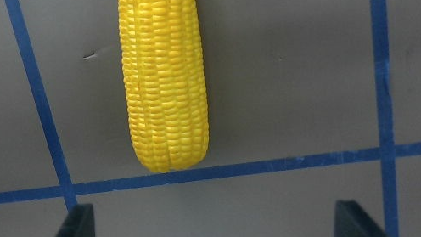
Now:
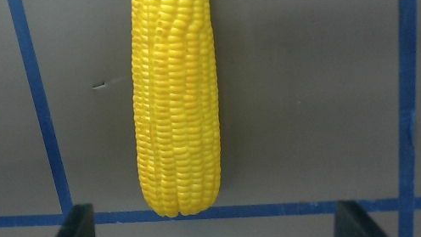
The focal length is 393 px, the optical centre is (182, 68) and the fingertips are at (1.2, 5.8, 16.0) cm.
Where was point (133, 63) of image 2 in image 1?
[120, 26]
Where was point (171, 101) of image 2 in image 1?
[158, 57]
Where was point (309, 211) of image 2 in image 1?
[296, 165]
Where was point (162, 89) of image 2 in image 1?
[148, 46]
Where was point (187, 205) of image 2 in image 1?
[177, 158]
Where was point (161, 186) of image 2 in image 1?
[152, 142]
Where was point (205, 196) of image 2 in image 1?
[195, 150]
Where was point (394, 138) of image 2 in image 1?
[371, 89]
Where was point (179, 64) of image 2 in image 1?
[163, 21]
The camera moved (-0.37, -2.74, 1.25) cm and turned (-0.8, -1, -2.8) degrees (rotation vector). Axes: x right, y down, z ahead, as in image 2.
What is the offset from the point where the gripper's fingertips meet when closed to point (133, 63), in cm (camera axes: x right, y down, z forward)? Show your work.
Same point in image 1: (120, 26)
Lens distortion: small
With the camera's turn undone = (120, 26) rotated by (0.8, 1, 2.8) degrees = (129, 18)
Parallax in y = 18 - 63 = -45 px
Pixels from centre = 18 - 68 = -50 px
Depth = (focal length * move down - pixels from centre * move ahead) / parallax = (393 * (-2.74) - (-50) * 1.25) / (-45) = (-1076.82 - (-62.5)) / (-45) = -1014.32 / (-45) = 22.5 cm
Right of the camera = (x - centre x) * depth / focal length = (133 - 182) * 22.5 / 393 = -2.8 cm
Down from the camera = (y - centre y) * depth / focal length = (63 - 68) * 22.5 / 393 = -0.3 cm
Offset = (right, down, depth) - fingertips = (-2.8, -0.3, 22.5) - (1.2, 5.8, 16.0) = (-4.0, -6.1, 6.5) cm
Between the fingers? no
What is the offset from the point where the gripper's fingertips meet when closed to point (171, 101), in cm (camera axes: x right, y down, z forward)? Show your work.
Same point in image 1: (158, 57)
Lens distortion: small
With the camera's turn undone = (158, 57) rotated by (0.8, 1, 2.8) degrees = (166, 51)
Parallax in y = 51 - 101 = -50 px
Pixels from centre = 51 - 68 = -17 px
Depth = (focal length * move down - pixels from centre * move ahead) / parallax = (393 * (-2.74) - (-17) * 1.25) / (-50) = (-1076.82 - (-21.25)) / (-50) = -1055.57 / (-50) = 21.1 cm
Right of the camera = (x - centre x) * depth / focal length = (171 - 182) * 21.1 / 393 = -0.6 cm
Down from the camera = (y - centre y) * depth / focal length = (101 - 68) * 21.1 / 393 = 1.8 cm
Offset = (right, down, depth) - fingertips = (-0.6, 1.8, 21.1) - (1.2, 5.8, 16.0) = (-1.8, -4.0, 5.1) cm
Between the fingers? no
